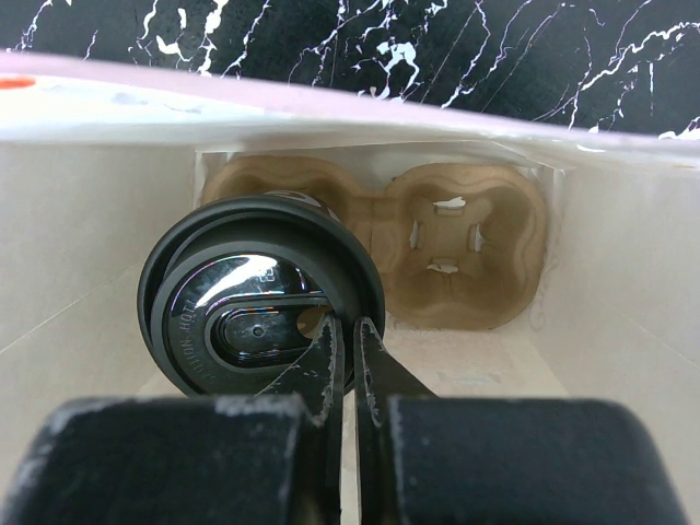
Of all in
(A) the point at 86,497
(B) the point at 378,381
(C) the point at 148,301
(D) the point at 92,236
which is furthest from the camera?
(D) the point at 92,236

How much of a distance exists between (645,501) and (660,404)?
6.73 inches

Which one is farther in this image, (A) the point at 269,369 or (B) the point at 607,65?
(B) the point at 607,65

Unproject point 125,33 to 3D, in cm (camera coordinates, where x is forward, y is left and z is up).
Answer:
(27.6, 14.9, 15.2)

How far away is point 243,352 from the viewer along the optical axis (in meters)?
0.143

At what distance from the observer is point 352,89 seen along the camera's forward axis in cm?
28.0

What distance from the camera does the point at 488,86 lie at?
0.903ft

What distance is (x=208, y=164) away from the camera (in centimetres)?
26.8

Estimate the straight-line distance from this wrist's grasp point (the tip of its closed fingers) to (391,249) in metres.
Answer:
0.145

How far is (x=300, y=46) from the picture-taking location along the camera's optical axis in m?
0.273

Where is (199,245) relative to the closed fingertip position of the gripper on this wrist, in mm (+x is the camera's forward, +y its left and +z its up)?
(-15, 47, 26)

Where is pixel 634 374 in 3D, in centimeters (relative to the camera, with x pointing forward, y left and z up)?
(18.1, -12.0, -4.6)

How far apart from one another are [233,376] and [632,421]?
0.129m

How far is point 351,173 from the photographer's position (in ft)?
0.973

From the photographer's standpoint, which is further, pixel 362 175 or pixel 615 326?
pixel 362 175

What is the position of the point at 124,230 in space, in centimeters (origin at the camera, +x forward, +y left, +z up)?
(19.2, 10.4, 1.7)

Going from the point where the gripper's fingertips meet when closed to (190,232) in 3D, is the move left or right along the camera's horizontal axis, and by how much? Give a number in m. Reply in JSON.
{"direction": "left", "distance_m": 0.052}

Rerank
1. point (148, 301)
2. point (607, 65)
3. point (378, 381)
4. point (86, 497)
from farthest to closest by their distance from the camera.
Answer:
point (607, 65)
point (148, 301)
point (378, 381)
point (86, 497)

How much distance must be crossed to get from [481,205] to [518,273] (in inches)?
2.10

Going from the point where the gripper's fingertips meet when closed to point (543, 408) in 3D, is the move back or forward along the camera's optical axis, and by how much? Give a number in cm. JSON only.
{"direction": "back", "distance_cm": 11.5}

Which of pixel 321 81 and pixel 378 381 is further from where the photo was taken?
pixel 321 81

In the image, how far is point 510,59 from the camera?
0.884 ft

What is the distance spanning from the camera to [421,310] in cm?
28.5

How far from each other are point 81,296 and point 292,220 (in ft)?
0.311

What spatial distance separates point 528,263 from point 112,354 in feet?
0.801

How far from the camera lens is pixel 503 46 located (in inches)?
10.52

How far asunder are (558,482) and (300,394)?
0.185 ft
